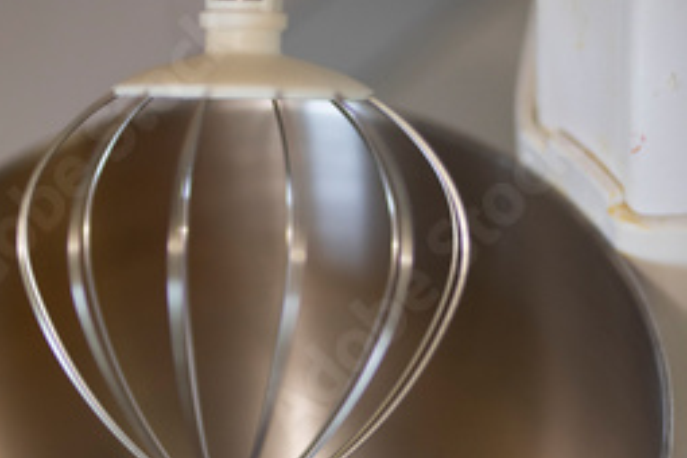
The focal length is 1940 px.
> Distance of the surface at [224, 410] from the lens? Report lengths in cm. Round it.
54 cm
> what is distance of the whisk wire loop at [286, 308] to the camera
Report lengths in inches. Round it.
18 in
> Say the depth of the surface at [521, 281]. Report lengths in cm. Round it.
48 cm
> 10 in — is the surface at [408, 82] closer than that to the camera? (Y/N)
N
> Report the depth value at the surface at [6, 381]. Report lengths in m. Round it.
0.50 m
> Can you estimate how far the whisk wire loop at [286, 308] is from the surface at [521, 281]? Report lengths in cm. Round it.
6 cm
